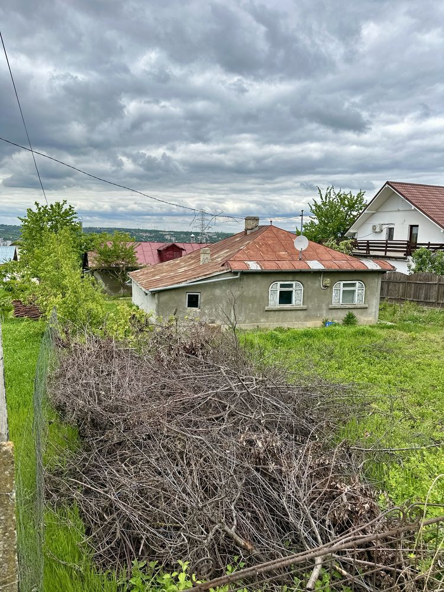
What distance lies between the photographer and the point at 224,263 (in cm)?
1570

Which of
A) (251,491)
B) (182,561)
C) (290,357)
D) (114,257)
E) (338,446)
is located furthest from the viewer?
(114,257)

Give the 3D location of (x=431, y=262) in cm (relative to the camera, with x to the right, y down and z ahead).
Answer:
(1119, -179, 2191)

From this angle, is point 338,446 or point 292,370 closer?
point 338,446

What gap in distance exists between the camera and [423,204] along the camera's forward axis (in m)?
26.2

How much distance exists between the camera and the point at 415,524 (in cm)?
313

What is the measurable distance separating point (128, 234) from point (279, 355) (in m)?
29.3

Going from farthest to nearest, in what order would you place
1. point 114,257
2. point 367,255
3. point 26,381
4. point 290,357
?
point 114,257, point 367,255, point 290,357, point 26,381

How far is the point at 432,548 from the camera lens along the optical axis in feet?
11.0

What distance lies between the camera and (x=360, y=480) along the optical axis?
433cm

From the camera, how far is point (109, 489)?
401 cm

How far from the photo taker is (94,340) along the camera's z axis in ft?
24.6

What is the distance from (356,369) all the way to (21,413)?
7493mm

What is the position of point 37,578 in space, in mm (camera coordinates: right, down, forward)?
(-1249, 1904, 2766)

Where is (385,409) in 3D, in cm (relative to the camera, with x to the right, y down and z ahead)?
(297, 207, 743)

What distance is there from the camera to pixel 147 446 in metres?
4.48

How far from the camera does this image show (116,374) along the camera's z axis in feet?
19.3

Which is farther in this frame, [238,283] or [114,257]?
[114,257]

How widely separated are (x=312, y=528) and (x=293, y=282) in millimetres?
13237

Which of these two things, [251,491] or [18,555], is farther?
[251,491]

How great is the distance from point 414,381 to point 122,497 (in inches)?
296

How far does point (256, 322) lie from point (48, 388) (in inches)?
423

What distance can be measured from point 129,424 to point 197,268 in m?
12.6
